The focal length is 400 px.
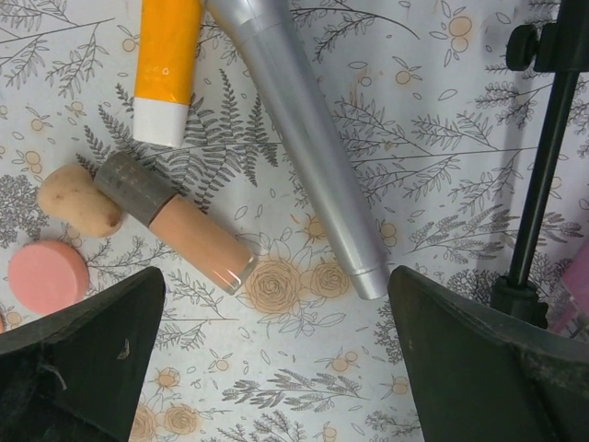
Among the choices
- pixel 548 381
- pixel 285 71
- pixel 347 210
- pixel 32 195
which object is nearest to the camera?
pixel 548 381

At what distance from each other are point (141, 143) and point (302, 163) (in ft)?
0.38

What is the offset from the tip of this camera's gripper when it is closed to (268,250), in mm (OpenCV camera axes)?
(-12, 0, 130)

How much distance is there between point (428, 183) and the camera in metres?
0.26

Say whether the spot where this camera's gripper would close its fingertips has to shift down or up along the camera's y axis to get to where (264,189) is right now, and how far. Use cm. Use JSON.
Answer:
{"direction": "up", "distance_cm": 4.2}

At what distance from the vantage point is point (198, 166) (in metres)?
0.27

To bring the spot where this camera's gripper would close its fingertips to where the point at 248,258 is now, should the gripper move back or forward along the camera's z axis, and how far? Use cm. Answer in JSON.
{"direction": "forward", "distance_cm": 11.1}

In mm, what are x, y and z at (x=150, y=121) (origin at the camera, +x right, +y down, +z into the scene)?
(-91, -63, 246)

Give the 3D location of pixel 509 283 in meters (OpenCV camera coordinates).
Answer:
(0.124, 0.036, 0.233)

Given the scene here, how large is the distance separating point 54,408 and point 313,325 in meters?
0.23

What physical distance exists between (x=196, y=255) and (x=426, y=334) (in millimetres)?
172

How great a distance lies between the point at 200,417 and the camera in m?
0.31

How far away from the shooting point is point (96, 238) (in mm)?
287

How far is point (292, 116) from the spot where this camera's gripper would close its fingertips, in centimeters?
11.2

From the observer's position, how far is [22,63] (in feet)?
0.86

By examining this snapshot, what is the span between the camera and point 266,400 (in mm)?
306

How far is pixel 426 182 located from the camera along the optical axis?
0.26 meters

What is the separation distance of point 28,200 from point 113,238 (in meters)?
0.07

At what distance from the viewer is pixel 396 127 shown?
25.5 centimetres

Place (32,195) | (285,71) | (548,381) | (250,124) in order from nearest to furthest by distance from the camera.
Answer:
(548,381) < (285,71) < (250,124) < (32,195)

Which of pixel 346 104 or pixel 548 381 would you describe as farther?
pixel 346 104

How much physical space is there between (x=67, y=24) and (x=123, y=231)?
0.468ft

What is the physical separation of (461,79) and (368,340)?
0.603 feet

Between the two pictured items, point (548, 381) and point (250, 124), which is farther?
point (250, 124)

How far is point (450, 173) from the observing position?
0.26 metres

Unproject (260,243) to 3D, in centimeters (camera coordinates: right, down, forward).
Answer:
(-2.4, 1.6, 27.8)

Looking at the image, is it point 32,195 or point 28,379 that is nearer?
point 28,379
